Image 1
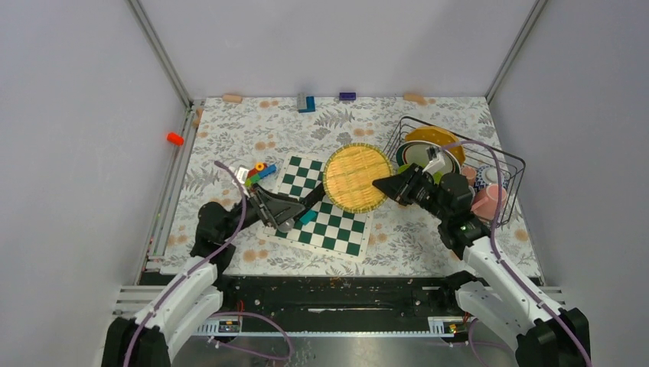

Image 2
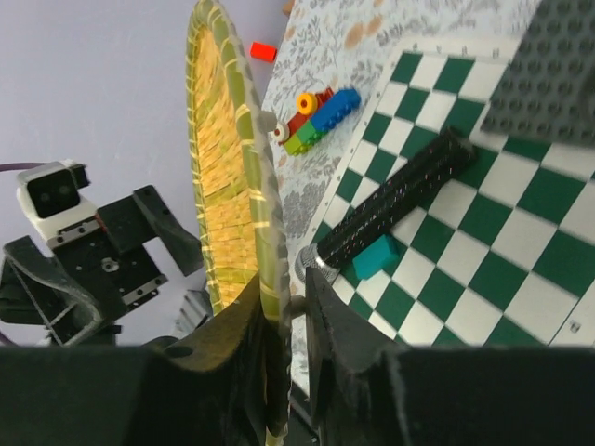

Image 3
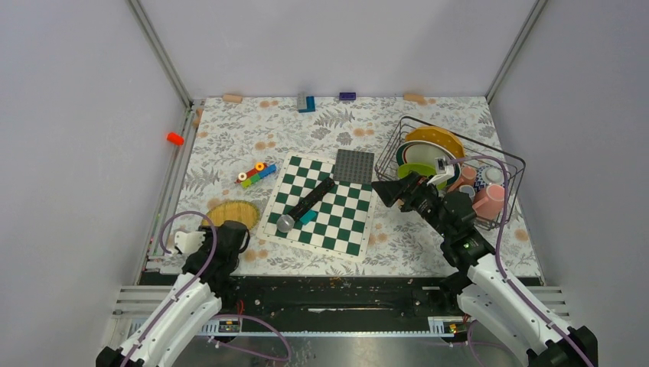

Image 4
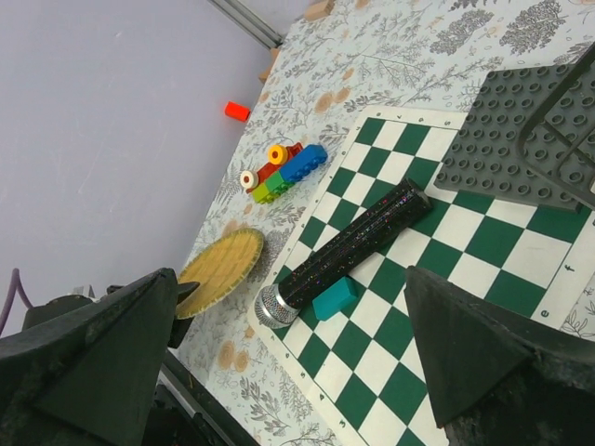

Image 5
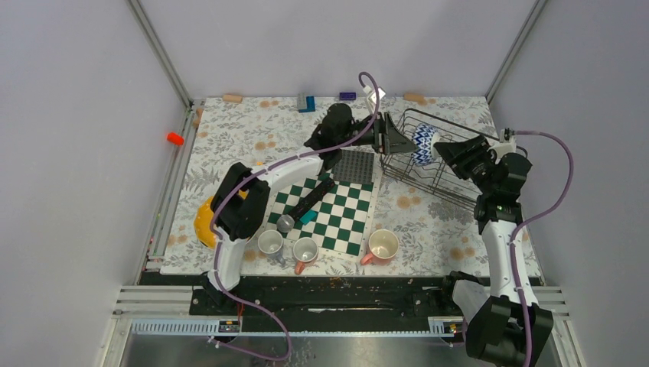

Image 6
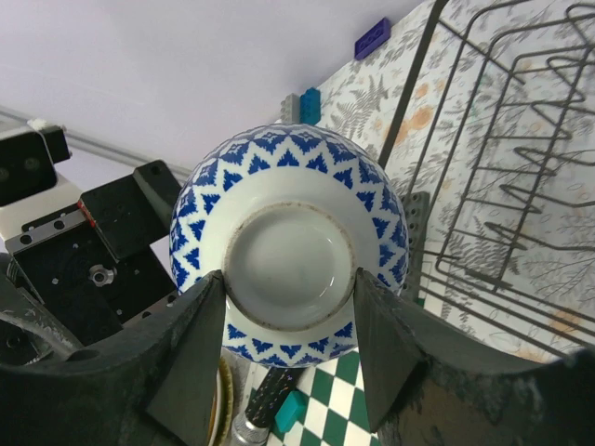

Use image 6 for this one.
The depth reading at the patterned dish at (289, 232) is 14.6cm.
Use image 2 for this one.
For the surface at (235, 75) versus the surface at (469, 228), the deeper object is the surface at (469, 228).
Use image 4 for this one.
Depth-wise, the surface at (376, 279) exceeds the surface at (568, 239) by 11.7cm.
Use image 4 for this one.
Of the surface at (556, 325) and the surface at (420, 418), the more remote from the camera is the surface at (420, 418).
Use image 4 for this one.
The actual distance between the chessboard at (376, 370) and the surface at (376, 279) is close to 8.9cm.
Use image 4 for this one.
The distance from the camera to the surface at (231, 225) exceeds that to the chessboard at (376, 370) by 32.7cm.
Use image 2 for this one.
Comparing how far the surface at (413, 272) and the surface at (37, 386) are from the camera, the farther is the surface at (413, 272).
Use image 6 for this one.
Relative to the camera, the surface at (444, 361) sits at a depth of 6.4cm.
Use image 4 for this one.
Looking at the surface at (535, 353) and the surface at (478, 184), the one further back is the surface at (478, 184).
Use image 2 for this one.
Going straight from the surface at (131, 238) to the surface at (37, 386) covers 37.0cm.
